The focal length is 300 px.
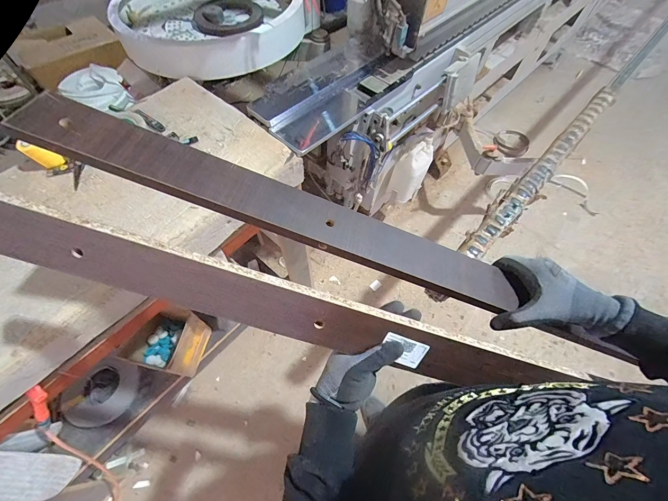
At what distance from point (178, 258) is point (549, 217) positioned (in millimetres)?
2388

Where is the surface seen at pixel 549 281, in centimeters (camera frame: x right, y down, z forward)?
(29.3, 4.3, 41.5)

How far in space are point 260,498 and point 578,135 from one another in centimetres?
172.1

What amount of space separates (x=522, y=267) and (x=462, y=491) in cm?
32.1

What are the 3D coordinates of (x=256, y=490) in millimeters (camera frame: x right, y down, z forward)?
(-308, 961, 1209)

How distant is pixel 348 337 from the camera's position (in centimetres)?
38.6

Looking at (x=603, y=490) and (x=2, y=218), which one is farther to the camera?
(x=2, y=218)

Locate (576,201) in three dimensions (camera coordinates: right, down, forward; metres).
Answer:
(1.732, -0.351, 2.183)

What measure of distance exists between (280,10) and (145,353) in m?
1.33

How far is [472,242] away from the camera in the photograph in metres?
0.71

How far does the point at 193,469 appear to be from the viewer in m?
1.23

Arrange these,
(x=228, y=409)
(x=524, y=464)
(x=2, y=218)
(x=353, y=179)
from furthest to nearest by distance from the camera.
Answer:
1. (x=228, y=409)
2. (x=353, y=179)
3. (x=2, y=218)
4. (x=524, y=464)

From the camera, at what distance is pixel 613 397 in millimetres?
242

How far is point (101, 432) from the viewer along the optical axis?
3.308 ft

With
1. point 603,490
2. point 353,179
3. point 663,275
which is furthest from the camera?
point 663,275

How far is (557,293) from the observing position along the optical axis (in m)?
0.41

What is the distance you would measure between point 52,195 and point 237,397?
105.6 centimetres

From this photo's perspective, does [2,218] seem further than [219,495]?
No

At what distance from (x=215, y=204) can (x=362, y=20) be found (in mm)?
1008

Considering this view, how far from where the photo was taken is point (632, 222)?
7.010 ft

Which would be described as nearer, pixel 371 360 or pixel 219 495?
pixel 371 360

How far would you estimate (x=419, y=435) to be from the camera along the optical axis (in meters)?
0.33

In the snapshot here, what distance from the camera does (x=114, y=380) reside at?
1.06 metres
